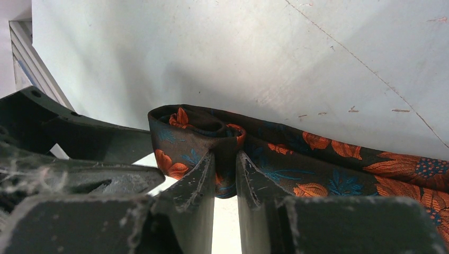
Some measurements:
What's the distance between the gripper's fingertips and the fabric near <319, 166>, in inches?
about 2.3 in

